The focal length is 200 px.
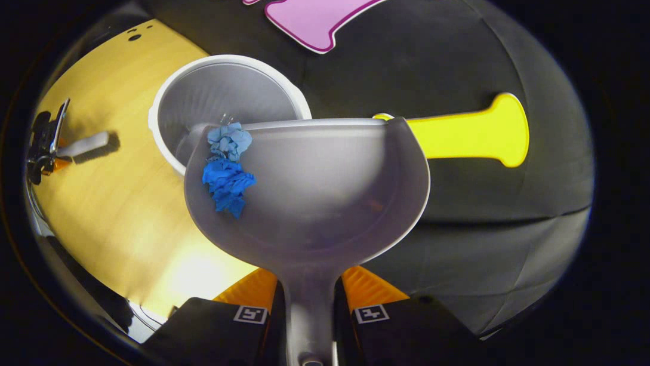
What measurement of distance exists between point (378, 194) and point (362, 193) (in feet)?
0.05

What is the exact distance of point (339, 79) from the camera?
0.28 meters

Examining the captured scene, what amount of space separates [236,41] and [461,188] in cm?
63.2

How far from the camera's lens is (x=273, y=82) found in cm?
28.6

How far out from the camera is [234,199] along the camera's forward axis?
0.16 metres

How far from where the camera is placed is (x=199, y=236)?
344 mm

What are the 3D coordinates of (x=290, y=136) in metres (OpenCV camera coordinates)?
(-0.034, -0.054, 0.187)

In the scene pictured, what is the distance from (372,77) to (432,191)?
1.117 ft

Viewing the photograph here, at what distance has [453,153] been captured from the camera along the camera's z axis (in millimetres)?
288

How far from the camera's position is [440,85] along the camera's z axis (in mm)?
204

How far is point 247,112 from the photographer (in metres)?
0.35

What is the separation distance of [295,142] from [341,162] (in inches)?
1.98

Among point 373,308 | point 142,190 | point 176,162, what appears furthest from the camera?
point 142,190

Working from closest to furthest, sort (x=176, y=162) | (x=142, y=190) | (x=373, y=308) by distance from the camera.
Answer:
(x=373, y=308)
(x=176, y=162)
(x=142, y=190)

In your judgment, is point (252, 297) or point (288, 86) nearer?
point (252, 297)

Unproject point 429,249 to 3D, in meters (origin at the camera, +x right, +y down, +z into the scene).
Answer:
(0.373, 0.265, 0.567)

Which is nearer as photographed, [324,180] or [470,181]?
[324,180]

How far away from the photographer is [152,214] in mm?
279

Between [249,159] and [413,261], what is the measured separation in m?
0.68

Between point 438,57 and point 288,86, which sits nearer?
point 438,57

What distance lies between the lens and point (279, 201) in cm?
17.3

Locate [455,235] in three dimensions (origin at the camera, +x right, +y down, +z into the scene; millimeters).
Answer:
(448, 205, 520)

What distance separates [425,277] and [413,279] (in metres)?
0.05
